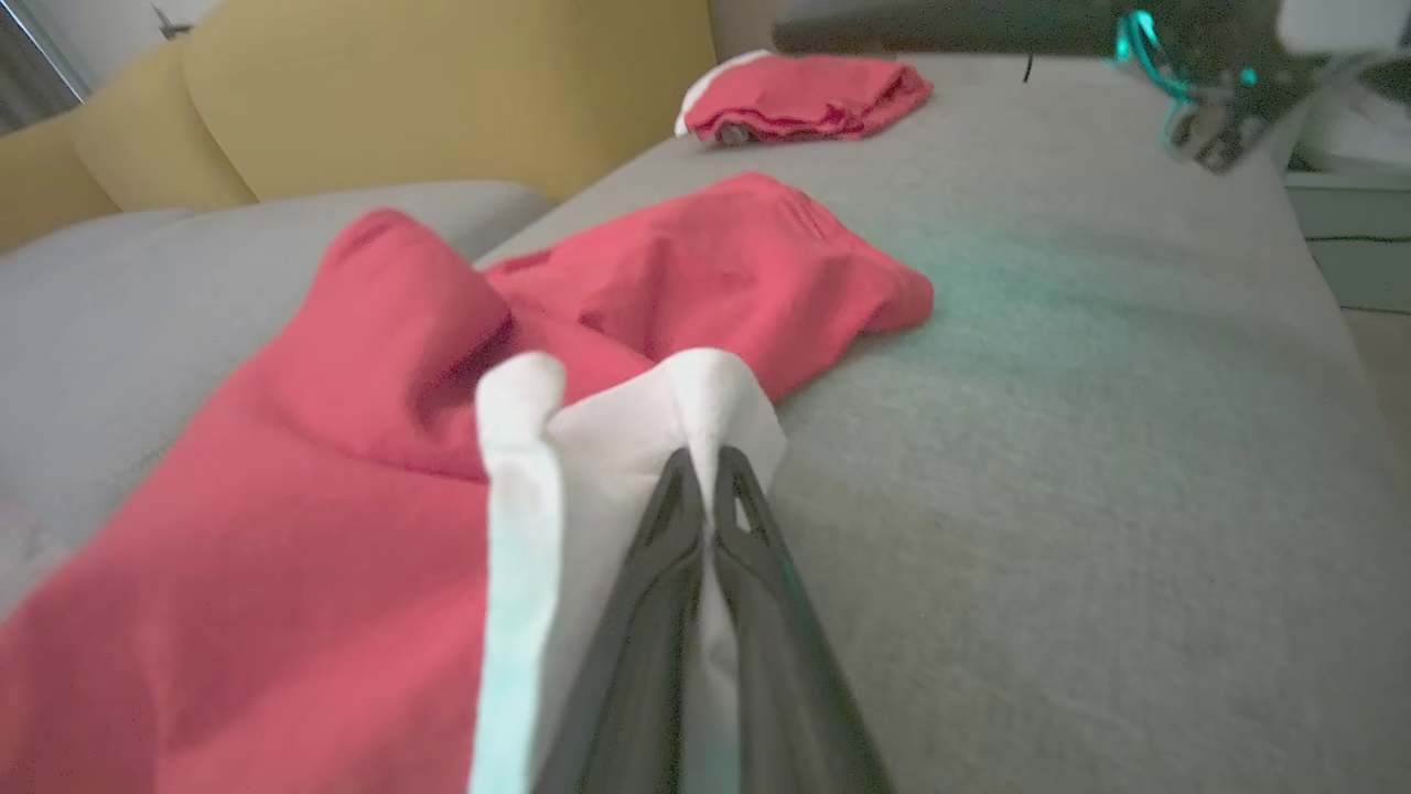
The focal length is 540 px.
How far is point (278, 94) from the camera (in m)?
0.905
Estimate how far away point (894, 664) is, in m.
0.121
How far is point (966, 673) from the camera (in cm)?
11.8
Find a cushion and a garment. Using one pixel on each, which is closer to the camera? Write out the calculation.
Cushion: at (1089, 497), depth ≈ 14.7 cm
Garment: at (776, 97), depth ≈ 39.1 cm
Depths: 14.7 < 39.1
Answer: cushion
